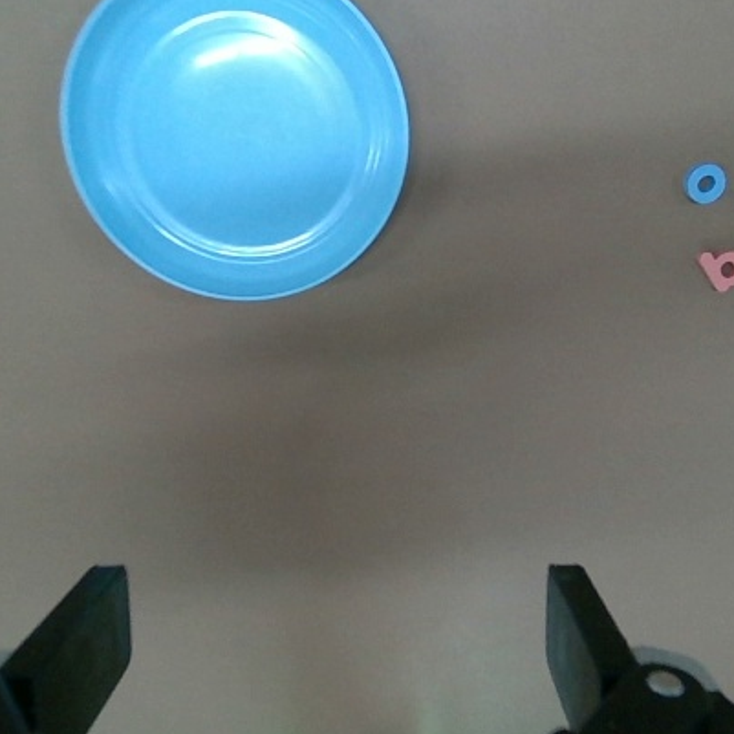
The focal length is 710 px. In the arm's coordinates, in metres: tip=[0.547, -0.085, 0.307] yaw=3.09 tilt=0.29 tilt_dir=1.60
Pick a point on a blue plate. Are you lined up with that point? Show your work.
Blue plate: at (233, 121)
Where the gripper would land: (354, 239)
Gap right in the image ≈ -0.071 m
Gap up in the image ≈ 0.069 m
Image right, in the arm's axes = (cos(yaw), sin(yaw)) = (cos(3.09), sin(3.09)) = (-0.999, 0.052)
Image up, in the arm's axes = (-sin(yaw), cos(yaw)) = (-0.052, -0.999)
Move = gap right · image right + gap up · image up = -0.071 · (-0.999, 0.052) + 0.069 · (-0.052, -0.999) = (0.067, -0.073) m
Goal = tip + move = (0.547, -0.085) + (0.067, -0.073) = (0.614, -0.158) m
Distance to move = √(0.067² + (-0.073)²) = 0.099 m
Lined up (within 0.02 m)? 0.099 ≥ 0.02, so no
